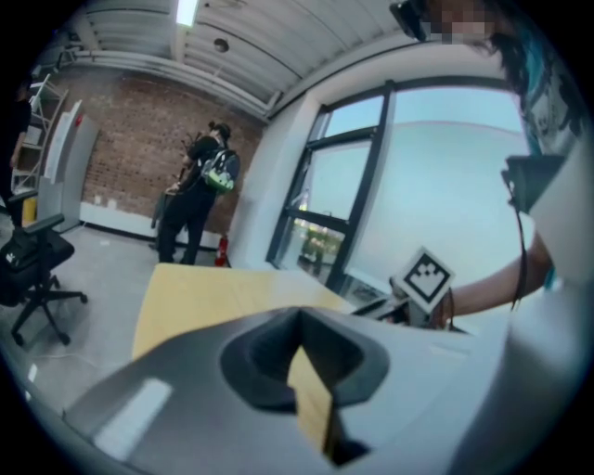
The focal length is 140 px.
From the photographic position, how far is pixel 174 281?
293mm

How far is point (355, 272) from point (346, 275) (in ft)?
0.231

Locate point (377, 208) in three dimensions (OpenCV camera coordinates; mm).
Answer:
(574, -211, 924)

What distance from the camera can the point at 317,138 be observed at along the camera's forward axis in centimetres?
155.9

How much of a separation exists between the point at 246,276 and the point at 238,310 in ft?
0.614

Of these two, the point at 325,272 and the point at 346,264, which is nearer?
the point at 346,264

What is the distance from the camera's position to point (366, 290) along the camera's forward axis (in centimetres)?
92.5

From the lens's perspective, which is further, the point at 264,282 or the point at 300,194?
the point at 300,194

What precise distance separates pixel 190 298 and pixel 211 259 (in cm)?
208.6

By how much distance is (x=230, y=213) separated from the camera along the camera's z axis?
235.0cm

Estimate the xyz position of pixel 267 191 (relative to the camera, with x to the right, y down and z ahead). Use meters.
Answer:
(-0.333, -0.505, 1.478)

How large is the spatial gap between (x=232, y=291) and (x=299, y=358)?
0.252 m

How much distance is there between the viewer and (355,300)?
3.168ft

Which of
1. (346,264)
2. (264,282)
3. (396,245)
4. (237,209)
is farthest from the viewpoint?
(237,209)

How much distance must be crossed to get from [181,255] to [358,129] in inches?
105.66

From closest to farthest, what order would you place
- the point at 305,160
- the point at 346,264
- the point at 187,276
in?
the point at 187,276, the point at 346,264, the point at 305,160

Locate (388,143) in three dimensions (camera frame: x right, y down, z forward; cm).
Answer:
(72.2, -75.4, 87.8)

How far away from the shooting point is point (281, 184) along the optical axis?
1.541 m

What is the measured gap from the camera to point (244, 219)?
1.824m

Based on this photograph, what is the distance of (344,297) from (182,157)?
279.1cm

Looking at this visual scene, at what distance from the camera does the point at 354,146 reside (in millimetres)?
1151

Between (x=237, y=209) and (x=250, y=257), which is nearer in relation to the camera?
(x=250, y=257)

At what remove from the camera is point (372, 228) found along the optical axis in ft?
3.059
